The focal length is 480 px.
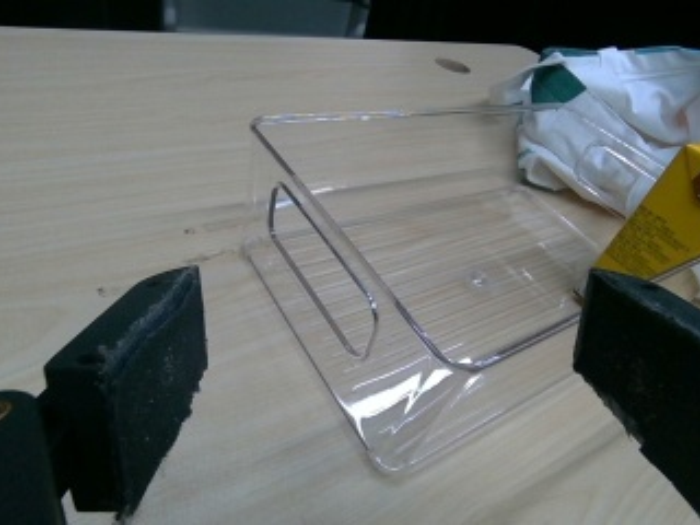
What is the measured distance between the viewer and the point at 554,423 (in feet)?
0.773

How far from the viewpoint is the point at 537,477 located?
0.211m

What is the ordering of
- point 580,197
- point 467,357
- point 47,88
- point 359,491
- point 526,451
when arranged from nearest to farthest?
point 359,491
point 526,451
point 467,357
point 47,88
point 580,197

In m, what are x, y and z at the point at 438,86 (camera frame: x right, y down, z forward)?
(0.102, -0.203, 0.546)

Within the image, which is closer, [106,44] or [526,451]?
[526,451]

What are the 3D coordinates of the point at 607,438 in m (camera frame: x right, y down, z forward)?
(0.128, 0.088, 0.235)

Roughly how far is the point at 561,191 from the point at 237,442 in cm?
35.4

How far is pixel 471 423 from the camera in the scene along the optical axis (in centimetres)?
22.5

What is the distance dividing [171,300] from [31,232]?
218 mm

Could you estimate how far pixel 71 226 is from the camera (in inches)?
10.25

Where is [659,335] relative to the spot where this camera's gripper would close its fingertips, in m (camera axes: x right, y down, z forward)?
(0.039, 0.004, -0.040)

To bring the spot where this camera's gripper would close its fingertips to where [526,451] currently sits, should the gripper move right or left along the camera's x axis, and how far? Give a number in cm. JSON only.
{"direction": "right", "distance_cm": 7.2}

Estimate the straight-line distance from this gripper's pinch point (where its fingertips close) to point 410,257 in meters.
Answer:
0.195

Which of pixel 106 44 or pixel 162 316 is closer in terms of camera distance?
pixel 162 316

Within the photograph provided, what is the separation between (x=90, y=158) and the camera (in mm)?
308

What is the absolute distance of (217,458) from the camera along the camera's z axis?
0.615 ft

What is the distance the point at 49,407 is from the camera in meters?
0.064

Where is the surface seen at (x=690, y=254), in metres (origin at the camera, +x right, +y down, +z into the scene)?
(0.181, -0.004, 0.250)

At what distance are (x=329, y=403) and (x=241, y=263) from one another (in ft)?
0.318

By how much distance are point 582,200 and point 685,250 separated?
0.578 feet

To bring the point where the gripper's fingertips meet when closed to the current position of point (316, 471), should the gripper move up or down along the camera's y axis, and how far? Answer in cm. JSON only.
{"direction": "down", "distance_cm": 7.7}

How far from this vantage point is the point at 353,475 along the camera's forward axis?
0.194m

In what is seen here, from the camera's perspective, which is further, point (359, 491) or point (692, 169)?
point (692, 169)

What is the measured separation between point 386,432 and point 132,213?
0.622ft

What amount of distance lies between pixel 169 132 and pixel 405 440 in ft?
0.902

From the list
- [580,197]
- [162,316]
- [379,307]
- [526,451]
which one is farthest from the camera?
[580,197]

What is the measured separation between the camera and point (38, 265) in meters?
0.236
